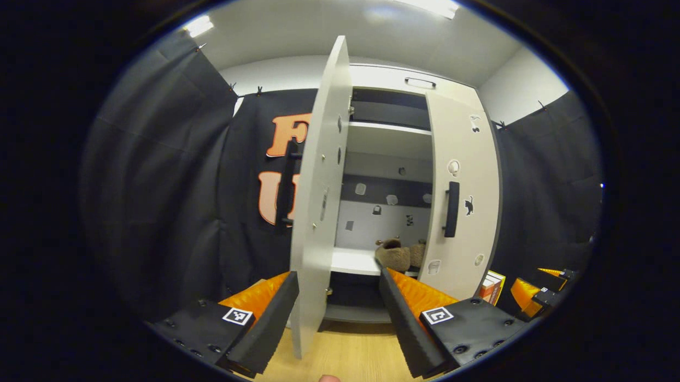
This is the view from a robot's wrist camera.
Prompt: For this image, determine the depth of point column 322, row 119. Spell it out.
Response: Nineteen centimetres.

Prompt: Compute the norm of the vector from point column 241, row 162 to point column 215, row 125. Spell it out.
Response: Thirty-three centimetres.

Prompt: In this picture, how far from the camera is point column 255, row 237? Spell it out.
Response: Ninety-seven centimetres.

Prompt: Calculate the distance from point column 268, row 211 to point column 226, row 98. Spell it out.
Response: Ninety-one centimetres.

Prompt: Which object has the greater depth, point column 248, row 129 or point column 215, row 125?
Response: Point column 248, row 129.

